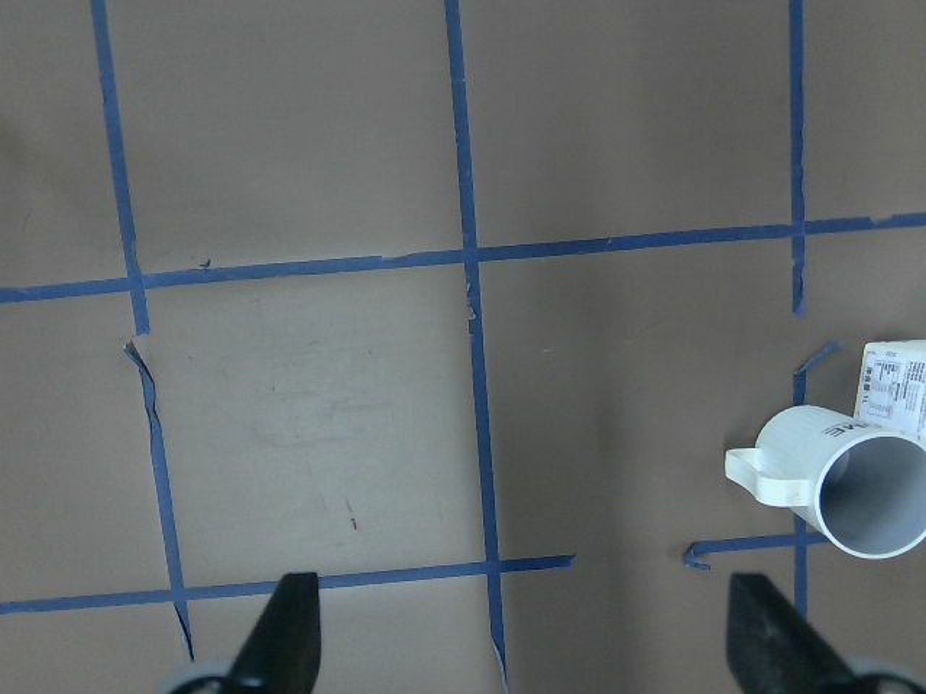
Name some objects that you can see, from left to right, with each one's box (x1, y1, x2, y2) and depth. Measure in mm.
- white mug: [725, 405, 926, 560], 481 mm
- white box: [855, 340, 926, 440], 487 mm

